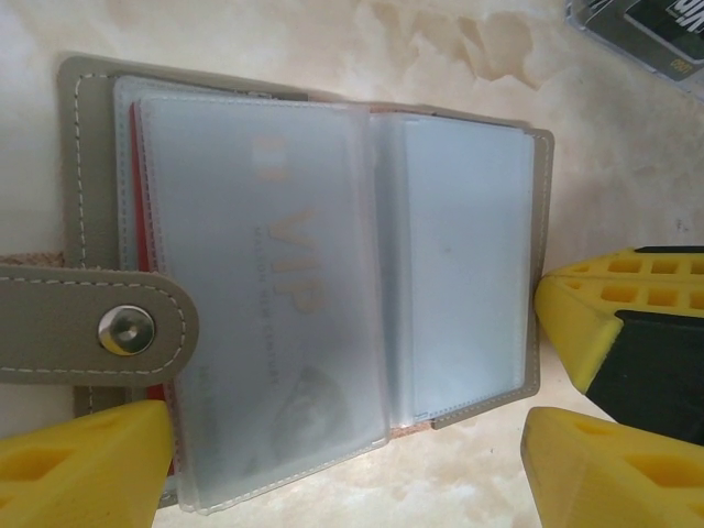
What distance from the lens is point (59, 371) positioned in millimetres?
80

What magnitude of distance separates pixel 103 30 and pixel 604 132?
0.658 feet

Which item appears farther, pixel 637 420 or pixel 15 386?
pixel 637 420

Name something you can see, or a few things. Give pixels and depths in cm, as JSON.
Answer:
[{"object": "card holder", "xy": [83, 165], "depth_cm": 9.5}, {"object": "metal snap", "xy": [127, 331], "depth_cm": 8.0}, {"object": "dark card", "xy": [649, 26], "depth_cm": 18.7}, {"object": "grey strap", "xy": [66, 323], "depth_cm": 7.9}]

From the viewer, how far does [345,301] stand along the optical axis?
120mm

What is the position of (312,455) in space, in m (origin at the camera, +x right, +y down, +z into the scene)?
(-0.009, 0.051, 0.117)

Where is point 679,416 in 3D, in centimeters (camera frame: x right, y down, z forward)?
(10.1, 4.5, 12.9)

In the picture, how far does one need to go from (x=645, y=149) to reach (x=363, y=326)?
18.8 centimetres

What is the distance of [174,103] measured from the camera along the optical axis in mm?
96

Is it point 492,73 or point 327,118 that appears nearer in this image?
point 327,118

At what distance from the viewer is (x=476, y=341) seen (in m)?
0.147

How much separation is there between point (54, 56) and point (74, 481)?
86mm

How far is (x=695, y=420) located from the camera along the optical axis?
12.6cm

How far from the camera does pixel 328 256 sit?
0.380 feet

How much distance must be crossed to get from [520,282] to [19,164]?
0.495 ft

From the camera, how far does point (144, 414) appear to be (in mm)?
84

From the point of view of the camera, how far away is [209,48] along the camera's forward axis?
0.109 meters

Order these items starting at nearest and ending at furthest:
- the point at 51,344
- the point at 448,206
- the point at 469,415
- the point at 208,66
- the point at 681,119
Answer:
the point at 51,344 → the point at 208,66 → the point at 448,206 → the point at 469,415 → the point at 681,119
